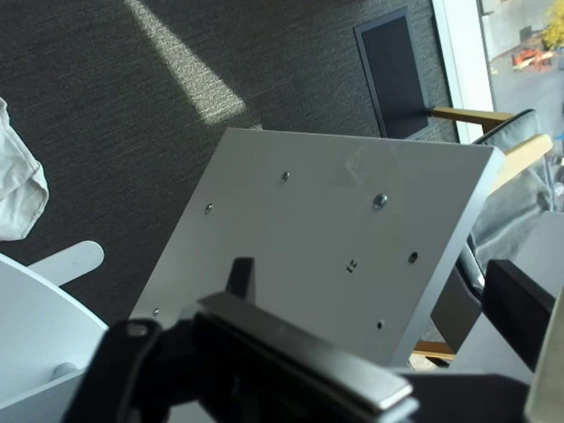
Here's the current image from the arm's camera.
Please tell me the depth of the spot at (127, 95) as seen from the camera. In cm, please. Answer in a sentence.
The distance from the camera to the spot at (127, 95) is 120.1 cm.
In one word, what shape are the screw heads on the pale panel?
Round
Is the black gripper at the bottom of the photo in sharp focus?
No, it's blurry
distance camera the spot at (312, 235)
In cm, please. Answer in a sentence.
By my estimate, the spot at (312, 235) is 24.2 cm from the camera.
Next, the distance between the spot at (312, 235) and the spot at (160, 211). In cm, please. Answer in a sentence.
The distance from the spot at (312, 235) to the spot at (160, 211) is 114.3 cm.
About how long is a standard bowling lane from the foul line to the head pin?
A standard bowling lane is 60 feet, or about 18.3 metres, from the foul line to the head pin.
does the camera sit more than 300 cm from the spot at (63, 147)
Nope.
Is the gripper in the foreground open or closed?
Hard to tell
